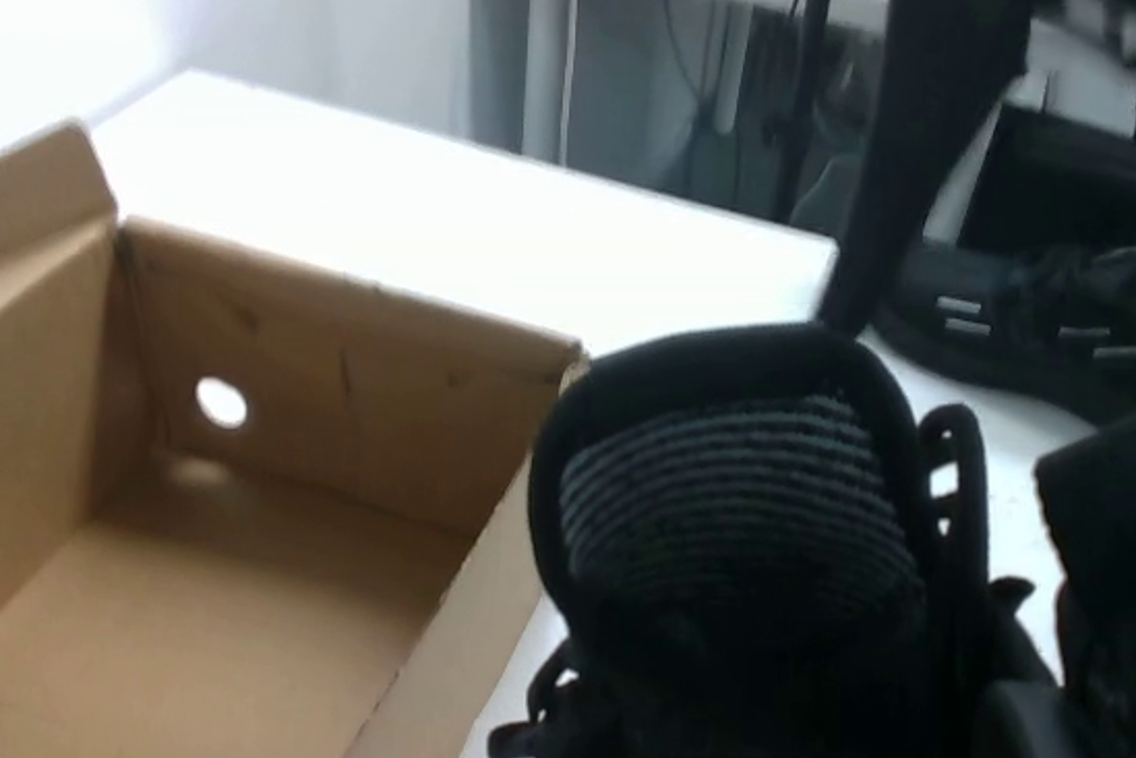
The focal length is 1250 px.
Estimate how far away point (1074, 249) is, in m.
0.692
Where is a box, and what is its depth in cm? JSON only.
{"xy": [257, 574], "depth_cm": 55.1}
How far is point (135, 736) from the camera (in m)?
0.486
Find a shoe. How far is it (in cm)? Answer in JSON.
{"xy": [1112, 332], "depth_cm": 67.2}
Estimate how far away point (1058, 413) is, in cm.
71.0
